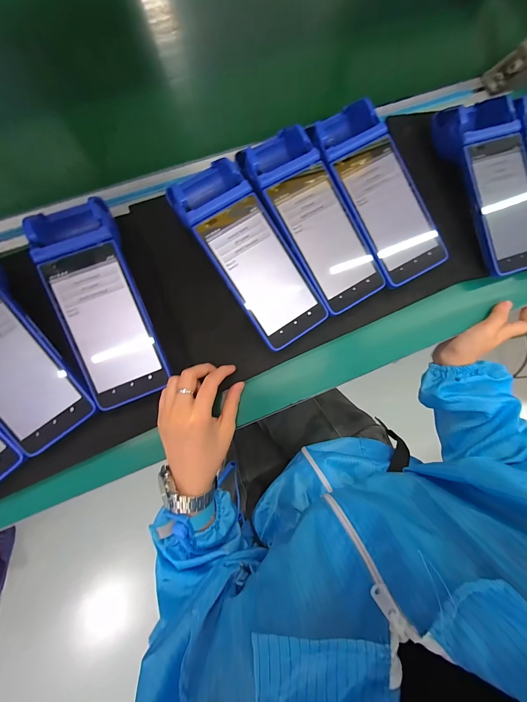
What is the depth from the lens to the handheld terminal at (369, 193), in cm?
33.0
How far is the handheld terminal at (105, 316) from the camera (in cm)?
29.0
